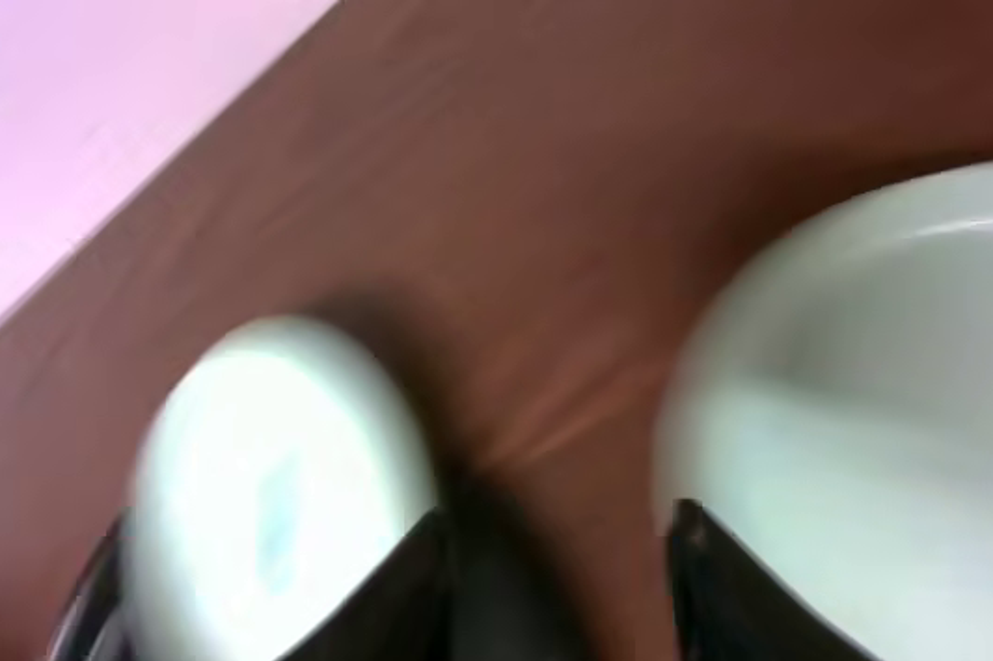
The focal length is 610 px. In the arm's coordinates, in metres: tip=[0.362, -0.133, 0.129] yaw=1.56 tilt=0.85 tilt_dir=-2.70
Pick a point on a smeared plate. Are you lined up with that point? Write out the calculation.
Smeared plate: at (276, 494)
Spot straight below the gripper: (719, 540)
Gap right in the picture ≈ -0.214 m
Gap up in the picture ≈ 0.018 m
Picture right, in the arm's axes = (cos(yaw), sin(yaw)) = (cos(1.56), sin(1.56)) = (0.011, 1.000)
Picture up, in the arm's axes = (-sin(yaw), cos(yaw)) = (-1.000, 0.011)
Move = gap right * picture right + gap up * picture up = -0.214 * (0.011, 1.000) + 0.018 * (-1.000, 0.011) = (-0.020, -0.214) m
New position = tip + move = (0.362, -0.133) + (-0.020, -0.214) = (0.342, -0.347) m
Distance to move = sqrt((-0.020)^2 + (-0.214)^2) = 0.215 m
Lined up (within 0.02 m)? 0.215 >= 0.02, so no
